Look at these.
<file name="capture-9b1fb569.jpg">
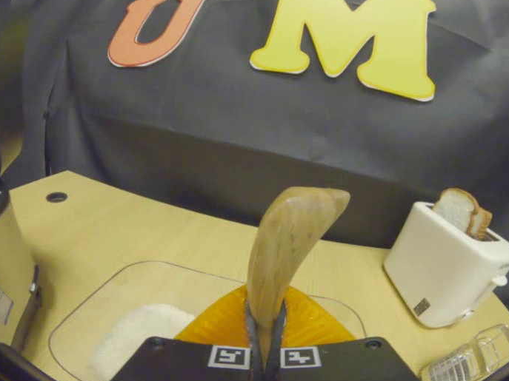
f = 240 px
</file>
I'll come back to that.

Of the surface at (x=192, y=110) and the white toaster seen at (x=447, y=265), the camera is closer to the white toaster seen at (x=447, y=265).
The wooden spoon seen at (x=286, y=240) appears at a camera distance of 0.09 metres.
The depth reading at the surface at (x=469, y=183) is 0.35 metres.
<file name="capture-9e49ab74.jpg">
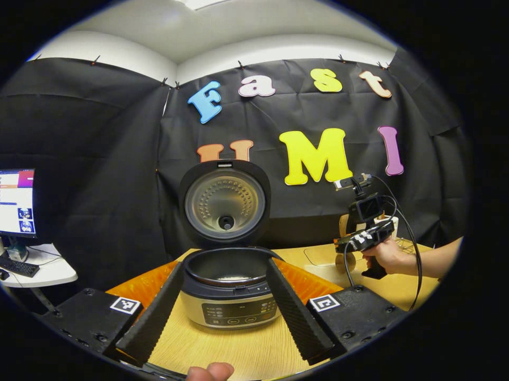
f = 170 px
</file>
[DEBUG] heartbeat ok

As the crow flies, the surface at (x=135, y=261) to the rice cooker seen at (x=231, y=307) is 0.85 metres.
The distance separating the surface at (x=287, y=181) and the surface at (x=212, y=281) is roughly 0.61 metres.
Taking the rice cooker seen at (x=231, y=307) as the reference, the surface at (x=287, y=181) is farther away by 0.57 metres.
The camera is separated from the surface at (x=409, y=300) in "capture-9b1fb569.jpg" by 0.28 metres.
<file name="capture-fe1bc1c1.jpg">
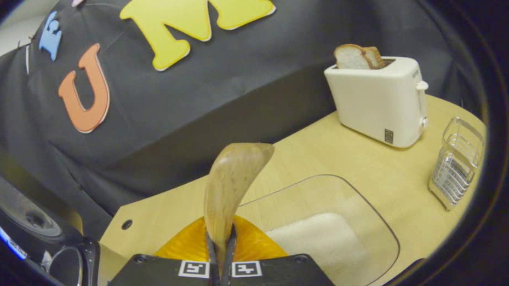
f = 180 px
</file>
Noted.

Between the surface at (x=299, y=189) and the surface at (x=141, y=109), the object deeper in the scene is the surface at (x=141, y=109).
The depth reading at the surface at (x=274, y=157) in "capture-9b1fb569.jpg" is 0.47 metres.
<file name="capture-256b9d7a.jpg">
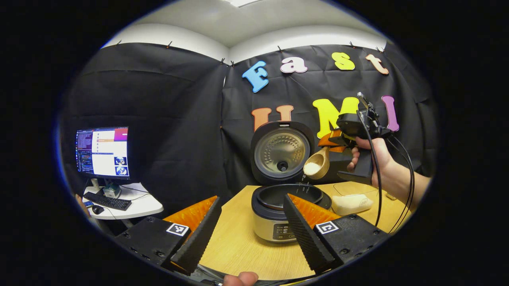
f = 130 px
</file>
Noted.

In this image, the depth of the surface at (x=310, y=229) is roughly 0.07 metres.
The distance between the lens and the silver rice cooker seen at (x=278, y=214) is 0.24 metres.
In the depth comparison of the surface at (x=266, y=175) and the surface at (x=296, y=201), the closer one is the surface at (x=296, y=201).
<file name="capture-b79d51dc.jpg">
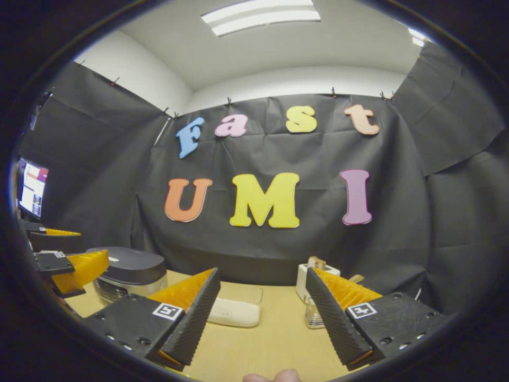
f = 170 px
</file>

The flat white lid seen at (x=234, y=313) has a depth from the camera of 0.37 metres.
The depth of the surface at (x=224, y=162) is 1.04 metres.
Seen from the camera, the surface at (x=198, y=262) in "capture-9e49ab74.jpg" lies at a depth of 0.33 metres.
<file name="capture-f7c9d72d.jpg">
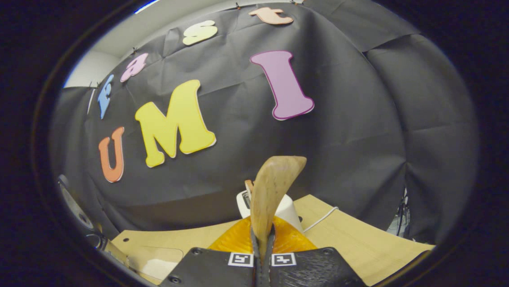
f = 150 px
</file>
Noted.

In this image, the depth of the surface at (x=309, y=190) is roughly 0.56 metres.
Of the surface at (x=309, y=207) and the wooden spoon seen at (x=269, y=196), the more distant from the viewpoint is the surface at (x=309, y=207).
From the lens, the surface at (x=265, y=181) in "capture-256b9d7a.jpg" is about 0.44 metres away.
